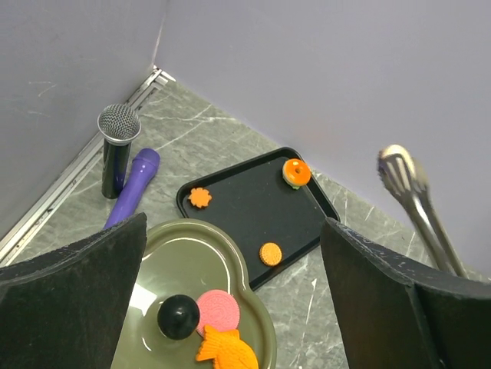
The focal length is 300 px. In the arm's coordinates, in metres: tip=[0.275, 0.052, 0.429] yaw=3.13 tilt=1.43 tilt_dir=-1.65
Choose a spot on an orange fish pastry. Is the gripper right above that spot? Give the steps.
Orange fish pastry: pixel (224, 347)
Going straight down, the gripper lands at: (164, 286)
Offset right in the image ≈ 0.054 m
Offset up in the image ≈ -0.049 m
Image right, in the arm's axes = (cos(yaw), sin(yaw)) = (cos(3.13), sin(3.13)) = (-1.000, 0.012)
Image up, in the arm's axes = (-sin(yaw), cos(yaw)) = (-0.012, -1.000)
Move = offset right · image right + offset up · image up = 0.054 · (-1.000, 0.012) + (-0.049) · (-0.012, -1.000) = (-0.053, 0.050) m
Target = tip + move = (0.275, 0.052) + (-0.053, 0.050) = (0.222, 0.102) m
Distance to move = √((-0.053)² + 0.050²) = 0.073 m
Lined up (within 0.02 m)? 0.073 ≥ 0.02, so no
